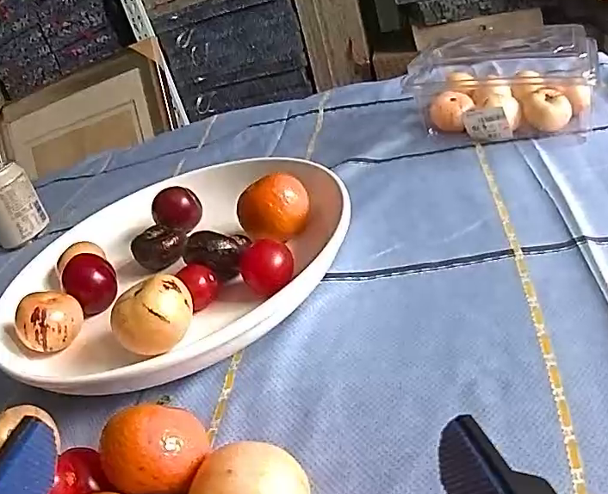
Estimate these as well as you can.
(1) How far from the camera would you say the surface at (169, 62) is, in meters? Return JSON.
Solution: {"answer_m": 1.426}
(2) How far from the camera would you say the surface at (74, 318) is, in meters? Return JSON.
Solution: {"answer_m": 0.306}
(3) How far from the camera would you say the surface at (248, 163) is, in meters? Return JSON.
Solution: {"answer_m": 0.431}
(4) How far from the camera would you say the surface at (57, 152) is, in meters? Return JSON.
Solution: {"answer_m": 1.466}
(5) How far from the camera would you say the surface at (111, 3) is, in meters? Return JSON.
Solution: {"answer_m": 1.393}
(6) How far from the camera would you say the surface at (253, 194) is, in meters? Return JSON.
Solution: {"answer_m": 0.340}
